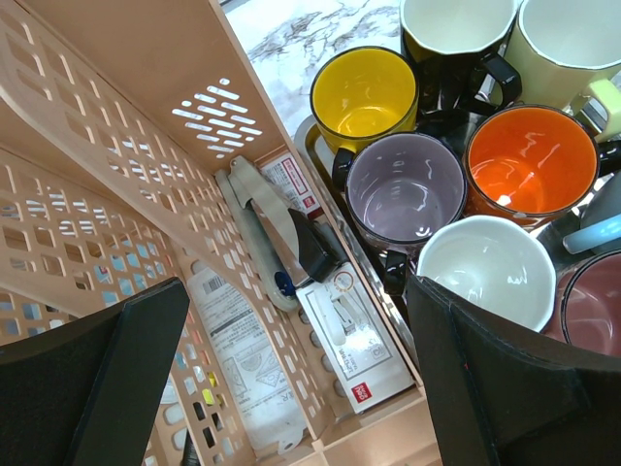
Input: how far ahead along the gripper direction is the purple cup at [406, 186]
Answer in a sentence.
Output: The remaining forward travel before the fingers are even with the purple cup at [406, 186] is 18.5cm.
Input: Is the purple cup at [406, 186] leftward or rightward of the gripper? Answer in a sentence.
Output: To bring the tool in line with the purple cup at [406, 186], nudge it right.
